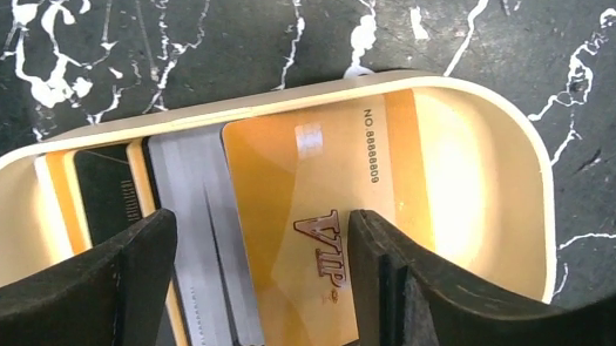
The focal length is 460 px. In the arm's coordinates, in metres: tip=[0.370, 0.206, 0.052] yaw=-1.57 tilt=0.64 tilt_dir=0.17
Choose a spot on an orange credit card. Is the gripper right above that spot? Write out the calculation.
Orange credit card: pixel (310, 165)
Spot straight below the gripper: (260, 217)
Gap right in the image ≈ 0.016 m
Gap up in the image ≈ 0.018 m
Image right, in the arm's axes = (cos(yaw), sin(yaw)) = (cos(-1.57), sin(-1.57)) = (0.001, -1.000)
Image up, in the arm's axes = (-sin(yaw), cos(yaw)) = (1.000, 0.001)
Move = gap right × image right + gap up × image up = 0.016 × (0.001, -1.000) + 0.018 × (1.000, 0.001) = (0.018, -0.016) m
Target = tip + move = (0.370, 0.206) + (0.018, -0.016) = (0.388, 0.190) m
Length of the move = √(0.018² + (-0.016)²) = 0.024 m
Lined up (within 0.02 m)? 0.024 ≥ 0.02, so no
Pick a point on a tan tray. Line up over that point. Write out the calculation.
Tan tray: pixel (489, 183)
Spot straight below the gripper: (260, 217)
Gap right in the image ≈ 0.082 m
Gap up in the image ≈ 0.005 m
Image right, in the arm's axes = (cos(yaw), sin(yaw)) = (cos(-1.57), sin(-1.57)) = (0.001, -1.000)
Image up, in the arm's axes = (-sin(yaw), cos(yaw)) = (1.000, 0.001)
Move = gap right × image right + gap up × image up = 0.082 × (0.001, -1.000) + 0.005 × (1.000, 0.001) = (0.005, -0.082) m
Target = tip + move = (0.370, 0.206) + (0.005, -0.082) = (0.375, 0.124) m
Length of the move = √(0.005² + (-0.082)²) = 0.082 m
Lined up before moving (within 0.02 m)? 0.082 ≥ 0.02, so no
